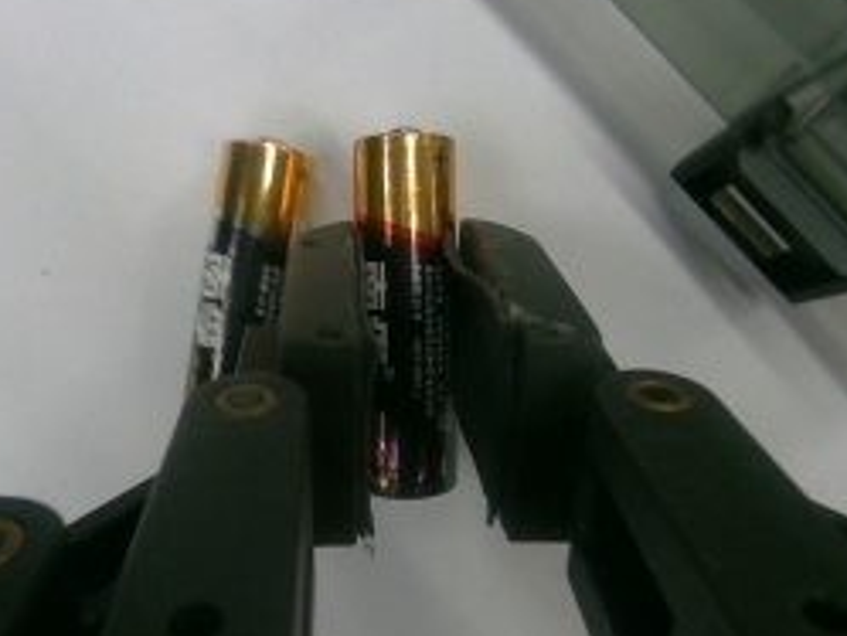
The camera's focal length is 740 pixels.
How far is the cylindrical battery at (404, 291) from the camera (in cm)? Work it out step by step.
Real size ≈ 4.6 cm
Endpoints: (404, 130), (404, 494)
Size in pixels = 494 − 130 = 364 px
Distance = focal length × real size ÷ size in pixels = 740 × 4.6 ÷ 364 = 9.4 cm
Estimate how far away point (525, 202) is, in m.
0.115
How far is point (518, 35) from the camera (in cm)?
11.4
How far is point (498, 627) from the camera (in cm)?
11.6
